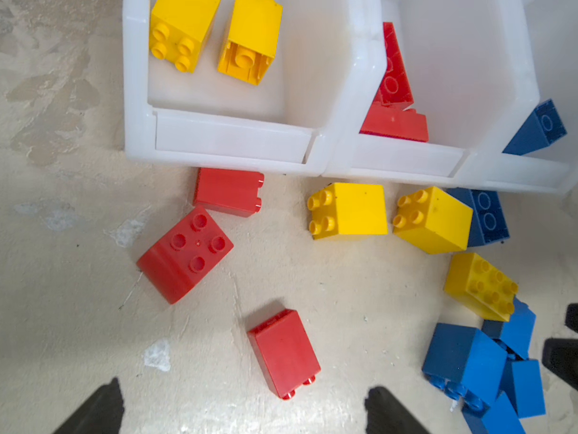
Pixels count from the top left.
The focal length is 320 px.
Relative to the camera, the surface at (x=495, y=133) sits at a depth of 9 inches.
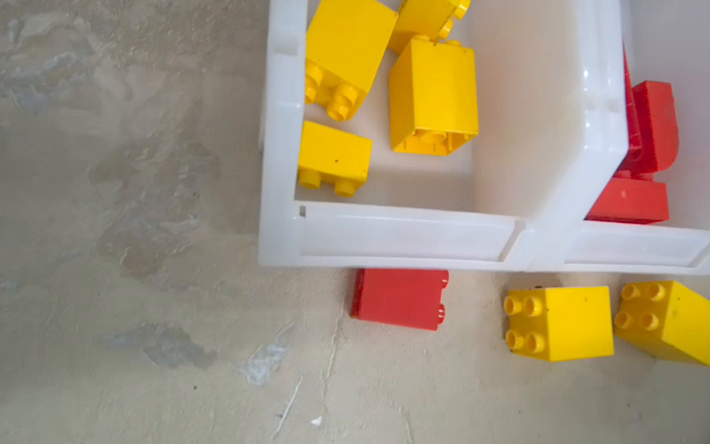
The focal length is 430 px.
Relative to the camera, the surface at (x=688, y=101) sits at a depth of 9 inches.
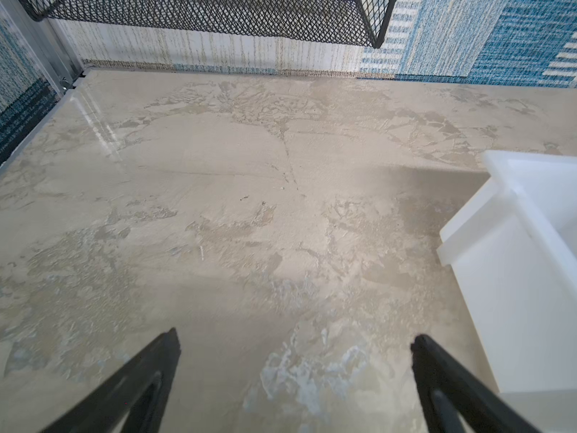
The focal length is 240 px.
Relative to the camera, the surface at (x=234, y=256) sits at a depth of 7 inches.
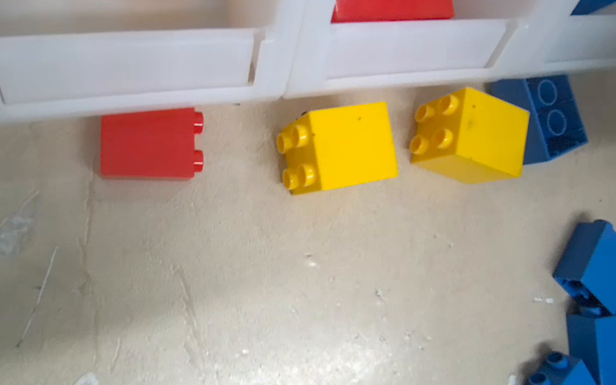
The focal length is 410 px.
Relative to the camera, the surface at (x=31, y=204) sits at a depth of 6 inches.
